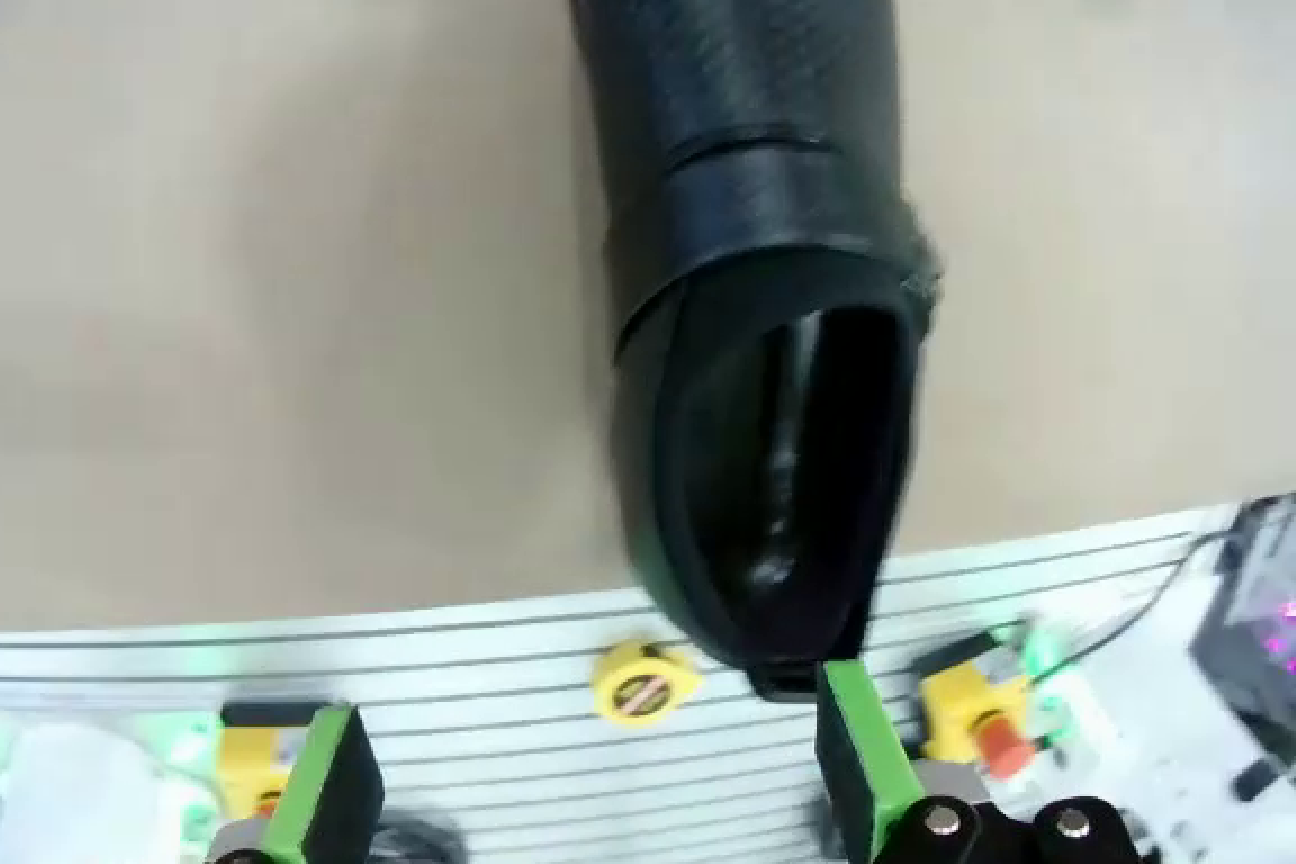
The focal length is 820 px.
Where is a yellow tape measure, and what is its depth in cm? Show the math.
Location: (644, 682)
Opposite edges: (600, 713), (676, 652)
Apparent span = √((676 − 600)² + (713 − 652)²) = 97 px
Physical span ≈ 6.1 cm
Distance = focal length × physical span / apparent span = 820 × 6.1 / 97 = 51.6 cm
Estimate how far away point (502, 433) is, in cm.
25.8
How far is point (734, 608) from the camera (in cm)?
20.1
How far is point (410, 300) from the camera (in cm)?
23.1
